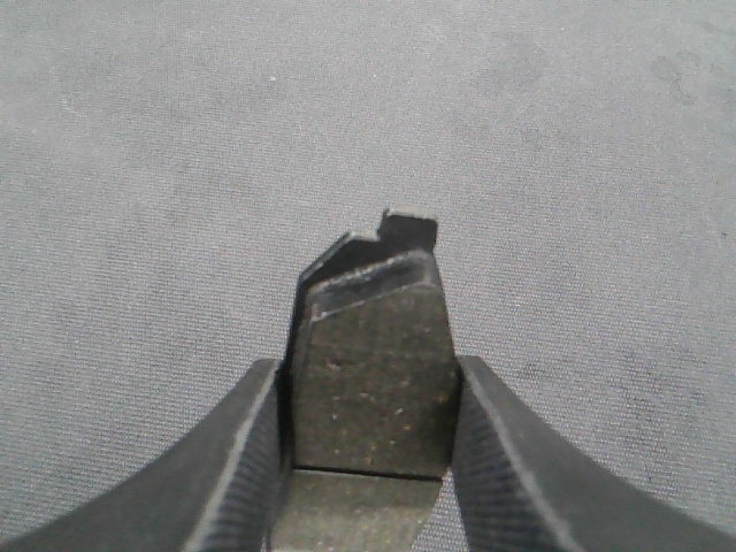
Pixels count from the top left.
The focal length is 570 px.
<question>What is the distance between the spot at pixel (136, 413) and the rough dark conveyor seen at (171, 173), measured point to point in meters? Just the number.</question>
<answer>0.165</answer>
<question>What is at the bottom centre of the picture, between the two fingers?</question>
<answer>A dark, dirty, blocky piece with a notched top</answer>
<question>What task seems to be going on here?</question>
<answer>A gripper seems to be picking up or holding a dark, flat-faced piece over a grey surface.</answer>
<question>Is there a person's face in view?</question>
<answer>No, there isn't one.</answer>
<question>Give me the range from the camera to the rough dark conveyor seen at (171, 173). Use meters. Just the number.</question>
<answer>0.376</answer>
